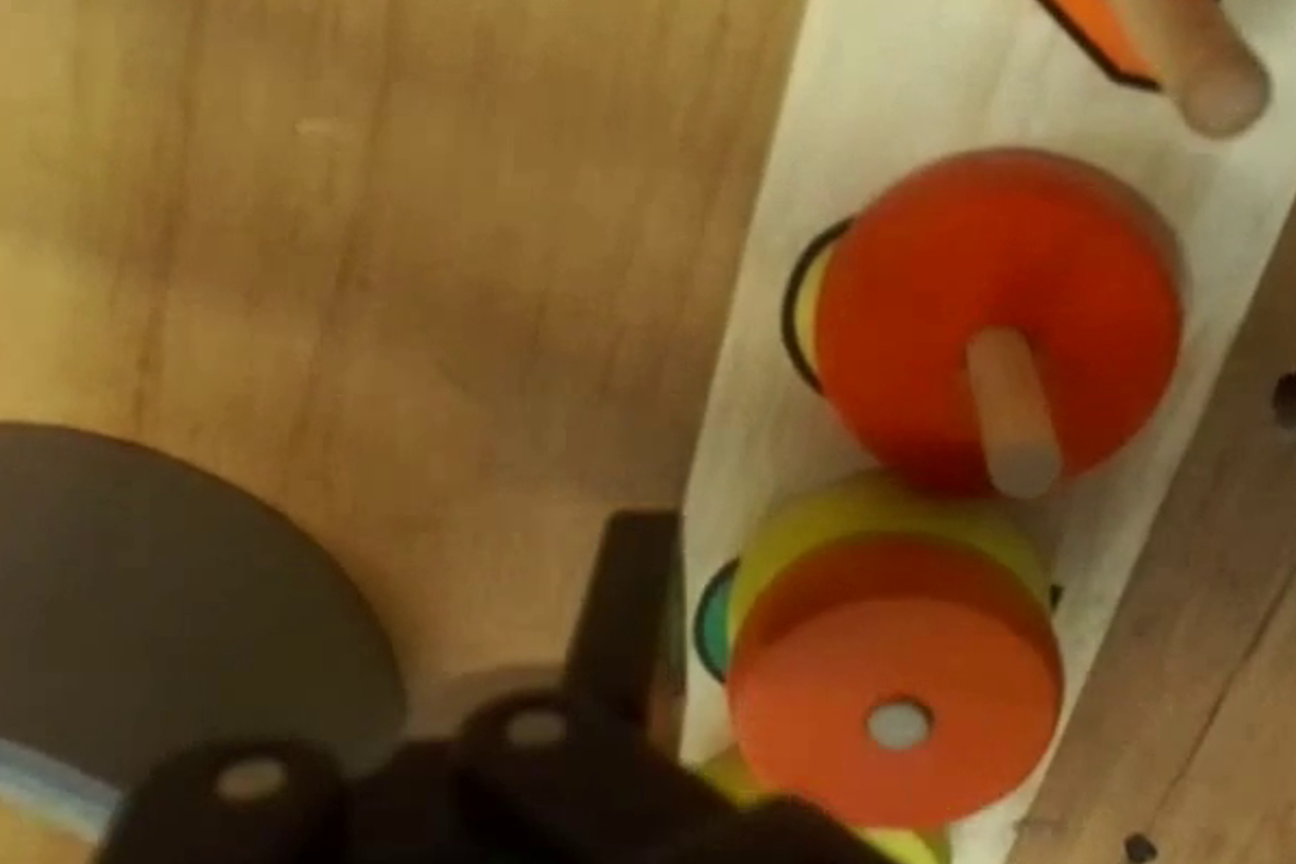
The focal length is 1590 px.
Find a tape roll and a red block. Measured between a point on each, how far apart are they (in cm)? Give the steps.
Tape roll: pixel (7, 581), depth ~ 16.8 cm
Red block: pixel (950, 278), depth ~ 16.3 cm
Difference across the image ~ 10.4 cm
Depth difference = 16.8 - 16.3 = 0.5 cm
Straight-line distance = sqrt(difference across the image**2 + depth difference**2) = sqrt(10.4**2 + 0.5**2) = 10.4 cm
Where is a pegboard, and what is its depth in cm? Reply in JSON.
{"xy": [917, 85], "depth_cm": 16.8}
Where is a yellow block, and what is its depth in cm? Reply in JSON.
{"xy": [841, 507], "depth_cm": 17.9}
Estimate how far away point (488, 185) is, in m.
0.17
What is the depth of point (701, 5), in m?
0.16
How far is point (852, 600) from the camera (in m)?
0.17
